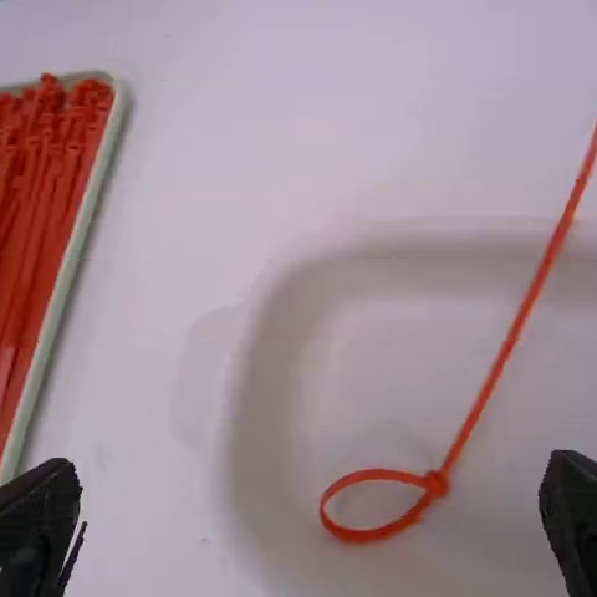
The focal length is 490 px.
Along the approach axis only, how far from the fingertips to the white dish at (x=284, y=312)?
=> 12.1 cm
Whether the white dish at (x=284, y=312) is to the gripper's right.
=> No
